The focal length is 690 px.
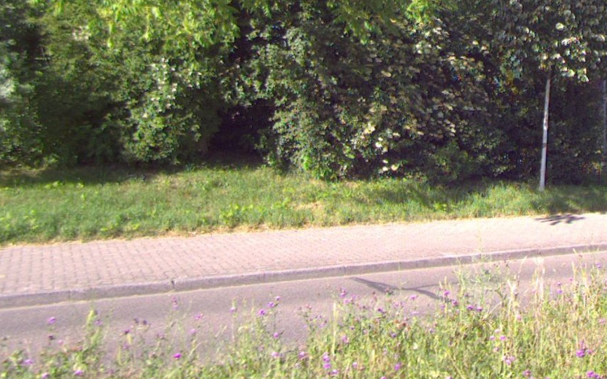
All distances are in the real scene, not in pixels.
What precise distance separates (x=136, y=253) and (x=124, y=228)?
166 cm

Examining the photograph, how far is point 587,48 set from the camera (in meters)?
14.2

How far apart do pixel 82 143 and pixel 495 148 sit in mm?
8809

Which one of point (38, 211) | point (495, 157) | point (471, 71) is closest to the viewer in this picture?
point (38, 211)

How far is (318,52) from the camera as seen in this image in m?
14.3

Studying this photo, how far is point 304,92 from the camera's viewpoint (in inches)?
563

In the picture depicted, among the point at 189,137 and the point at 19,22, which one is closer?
the point at 189,137

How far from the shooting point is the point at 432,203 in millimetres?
12876

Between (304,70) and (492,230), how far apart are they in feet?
17.7

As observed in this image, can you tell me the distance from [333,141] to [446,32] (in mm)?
3948

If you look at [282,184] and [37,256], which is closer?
[37,256]

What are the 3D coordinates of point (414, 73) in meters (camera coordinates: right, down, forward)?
(2.64, -2.64, 16.19)

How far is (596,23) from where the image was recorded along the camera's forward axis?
46.1 ft

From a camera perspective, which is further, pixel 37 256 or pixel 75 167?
pixel 75 167

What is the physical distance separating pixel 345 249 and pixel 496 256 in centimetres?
209

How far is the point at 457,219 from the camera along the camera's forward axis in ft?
39.5

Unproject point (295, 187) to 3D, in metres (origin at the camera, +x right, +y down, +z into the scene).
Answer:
(-0.10, -0.05, 13.43)

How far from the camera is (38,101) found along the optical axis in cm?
1342

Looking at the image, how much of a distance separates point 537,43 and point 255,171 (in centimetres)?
654

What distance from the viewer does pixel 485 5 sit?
54.4ft

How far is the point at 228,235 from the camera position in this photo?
10782mm

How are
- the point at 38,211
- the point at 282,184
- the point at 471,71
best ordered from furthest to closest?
the point at 471,71
the point at 282,184
the point at 38,211

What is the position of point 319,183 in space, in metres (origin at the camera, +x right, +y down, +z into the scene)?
(0.35, -0.12, 14.04)
